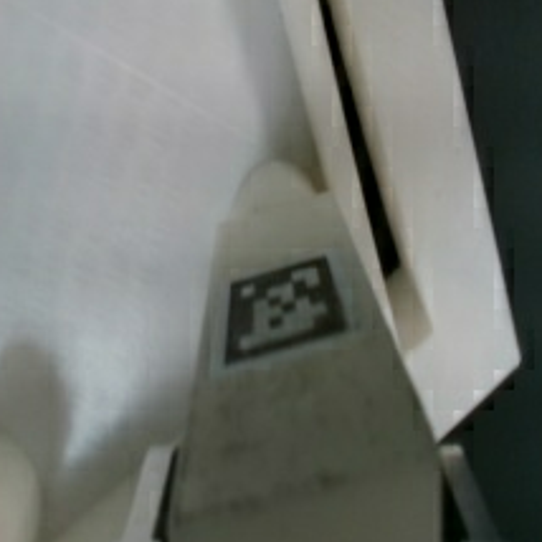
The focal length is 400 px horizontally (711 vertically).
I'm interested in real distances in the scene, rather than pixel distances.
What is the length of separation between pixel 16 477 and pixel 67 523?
2.1 cm

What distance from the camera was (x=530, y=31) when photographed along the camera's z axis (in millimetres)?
121

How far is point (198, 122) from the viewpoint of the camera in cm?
12.4

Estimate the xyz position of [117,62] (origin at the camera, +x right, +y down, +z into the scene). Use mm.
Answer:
(-46, -35, 120)

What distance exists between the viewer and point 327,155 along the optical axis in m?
0.105

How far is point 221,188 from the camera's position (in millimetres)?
128

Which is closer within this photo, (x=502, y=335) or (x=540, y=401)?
(x=502, y=335)

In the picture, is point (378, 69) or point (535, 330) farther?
point (535, 330)

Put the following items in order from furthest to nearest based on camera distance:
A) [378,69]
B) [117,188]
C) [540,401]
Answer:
[540,401] > [117,188] > [378,69]

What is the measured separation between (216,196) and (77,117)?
4.4 cm

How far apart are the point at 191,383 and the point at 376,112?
8.1 cm

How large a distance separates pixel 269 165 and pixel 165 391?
0.192ft

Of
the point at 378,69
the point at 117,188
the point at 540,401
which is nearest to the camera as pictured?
the point at 378,69

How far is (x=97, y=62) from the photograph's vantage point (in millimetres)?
120

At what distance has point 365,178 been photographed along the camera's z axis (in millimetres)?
109

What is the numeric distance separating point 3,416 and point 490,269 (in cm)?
16.2

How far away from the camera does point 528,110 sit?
0.126m

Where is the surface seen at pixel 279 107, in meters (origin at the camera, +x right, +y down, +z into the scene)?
(0.003, -0.028, 0.123)

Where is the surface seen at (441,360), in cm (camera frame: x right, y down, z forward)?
(5.1, 1.5, 12.0)

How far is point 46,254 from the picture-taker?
13.1 cm

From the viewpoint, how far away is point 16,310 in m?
0.135
